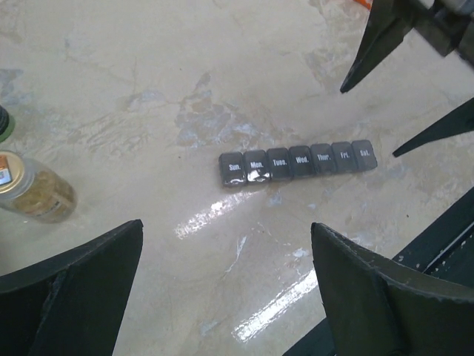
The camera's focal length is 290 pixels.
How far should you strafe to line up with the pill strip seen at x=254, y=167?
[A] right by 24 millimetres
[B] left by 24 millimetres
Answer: A
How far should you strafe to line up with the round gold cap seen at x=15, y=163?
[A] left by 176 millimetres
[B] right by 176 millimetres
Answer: A
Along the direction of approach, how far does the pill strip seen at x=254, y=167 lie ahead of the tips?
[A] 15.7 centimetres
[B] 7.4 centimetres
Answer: A
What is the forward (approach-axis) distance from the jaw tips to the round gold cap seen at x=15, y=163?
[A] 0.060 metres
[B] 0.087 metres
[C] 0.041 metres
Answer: B
